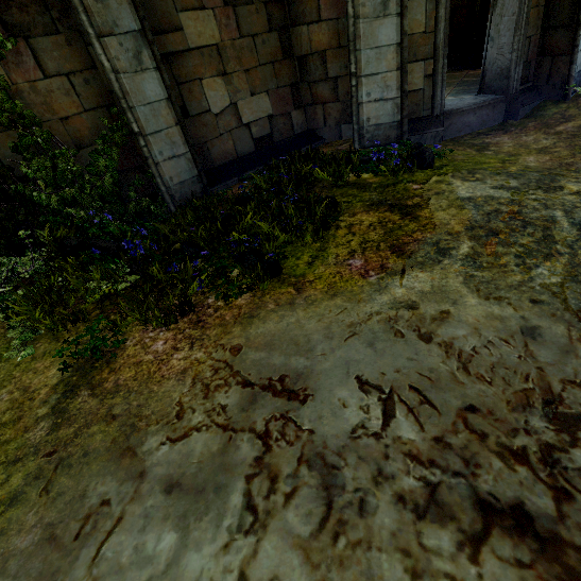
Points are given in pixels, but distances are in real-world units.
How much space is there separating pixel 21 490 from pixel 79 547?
677mm

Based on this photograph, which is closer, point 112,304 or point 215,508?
point 215,508

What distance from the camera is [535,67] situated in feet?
23.1

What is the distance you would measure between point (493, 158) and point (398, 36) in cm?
254

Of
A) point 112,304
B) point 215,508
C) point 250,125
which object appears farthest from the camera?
point 250,125

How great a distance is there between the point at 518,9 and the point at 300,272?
23.1ft

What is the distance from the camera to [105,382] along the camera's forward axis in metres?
2.93

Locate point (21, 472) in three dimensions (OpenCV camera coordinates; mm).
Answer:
(-1827, 1241, 2433)

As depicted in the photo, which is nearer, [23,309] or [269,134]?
[23,309]

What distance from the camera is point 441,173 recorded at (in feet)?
16.3

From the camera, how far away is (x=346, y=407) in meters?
2.32

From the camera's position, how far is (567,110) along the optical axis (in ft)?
21.6

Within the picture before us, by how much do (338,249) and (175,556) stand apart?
3.00 meters

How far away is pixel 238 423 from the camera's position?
7.85 feet

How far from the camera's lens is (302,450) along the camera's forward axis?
7.06 ft

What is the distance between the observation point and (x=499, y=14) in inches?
256

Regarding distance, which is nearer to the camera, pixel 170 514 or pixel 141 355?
pixel 170 514

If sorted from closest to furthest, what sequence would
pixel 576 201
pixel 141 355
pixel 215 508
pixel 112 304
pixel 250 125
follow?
pixel 215 508
pixel 141 355
pixel 112 304
pixel 576 201
pixel 250 125

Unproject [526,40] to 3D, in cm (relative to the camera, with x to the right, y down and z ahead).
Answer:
(478, -505, 661)

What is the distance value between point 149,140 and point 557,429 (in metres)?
5.66

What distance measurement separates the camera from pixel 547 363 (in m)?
2.27

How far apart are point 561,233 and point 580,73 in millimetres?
6308

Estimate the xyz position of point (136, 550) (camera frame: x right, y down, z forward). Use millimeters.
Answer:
(-836, 1423, 1912)
